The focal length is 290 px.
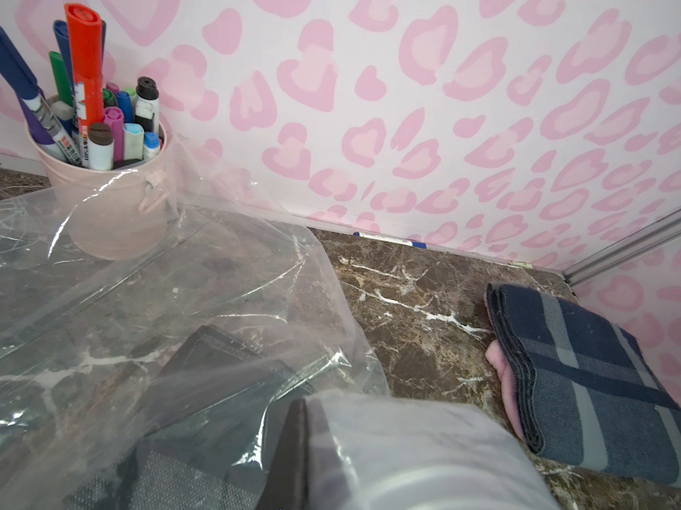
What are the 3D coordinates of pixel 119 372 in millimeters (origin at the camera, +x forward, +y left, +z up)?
(226, 191, -95)

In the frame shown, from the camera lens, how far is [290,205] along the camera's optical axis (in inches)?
16.87

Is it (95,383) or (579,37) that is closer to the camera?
(95,383)

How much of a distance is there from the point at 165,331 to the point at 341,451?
23.6 centimetres

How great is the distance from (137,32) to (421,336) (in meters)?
0.45

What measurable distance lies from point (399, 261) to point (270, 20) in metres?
0.34

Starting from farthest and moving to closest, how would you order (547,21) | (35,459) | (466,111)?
(466,111)
(547,21)
(35,459)

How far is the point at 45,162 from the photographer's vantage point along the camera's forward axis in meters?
0.19

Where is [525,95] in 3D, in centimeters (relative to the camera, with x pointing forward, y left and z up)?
(36.8, -21.7, 17.8)

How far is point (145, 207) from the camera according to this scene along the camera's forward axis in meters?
0.24

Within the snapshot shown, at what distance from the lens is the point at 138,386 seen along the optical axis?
22.7 centimetres

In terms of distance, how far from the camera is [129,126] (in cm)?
19.9

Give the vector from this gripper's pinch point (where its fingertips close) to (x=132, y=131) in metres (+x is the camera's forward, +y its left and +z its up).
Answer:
(0.104, 0.147, 0.138)

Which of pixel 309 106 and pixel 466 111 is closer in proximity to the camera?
pixel 309 106

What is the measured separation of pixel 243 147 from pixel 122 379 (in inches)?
10.33

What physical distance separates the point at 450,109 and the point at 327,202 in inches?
7.64

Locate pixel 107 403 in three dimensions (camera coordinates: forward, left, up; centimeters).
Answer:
(21.2, 19.0, -11.4)

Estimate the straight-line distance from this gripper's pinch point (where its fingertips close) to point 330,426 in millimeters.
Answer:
13

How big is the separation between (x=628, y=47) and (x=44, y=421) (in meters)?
0.64

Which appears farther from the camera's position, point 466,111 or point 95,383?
point 466,111

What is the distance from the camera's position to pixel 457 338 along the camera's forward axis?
0.44 meters

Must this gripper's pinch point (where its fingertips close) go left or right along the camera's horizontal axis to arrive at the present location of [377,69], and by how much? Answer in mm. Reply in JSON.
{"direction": "right", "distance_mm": 48}

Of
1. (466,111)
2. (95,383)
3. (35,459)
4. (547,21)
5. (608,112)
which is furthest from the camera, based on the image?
(608,112)

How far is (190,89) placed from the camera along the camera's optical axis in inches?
11.00

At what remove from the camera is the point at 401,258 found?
1.571 feet

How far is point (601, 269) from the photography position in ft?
2.31

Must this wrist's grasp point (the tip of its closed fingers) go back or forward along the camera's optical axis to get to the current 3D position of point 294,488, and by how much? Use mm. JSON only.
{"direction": "back", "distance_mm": 34}
